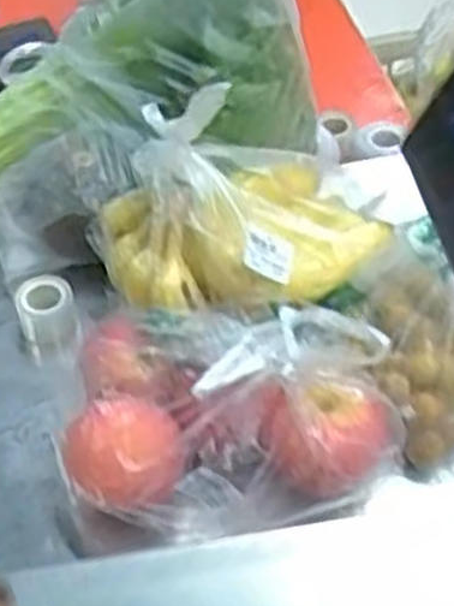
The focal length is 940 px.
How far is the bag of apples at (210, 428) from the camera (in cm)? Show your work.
Opposite edges: (62, 430), (403, 430)
True size: about 22.2 cm
Size in the image = 403 - 62 = 341 px
Distance = focal length * true size / size in the image = 940 * 22.2 / 341 = 61.2 cm
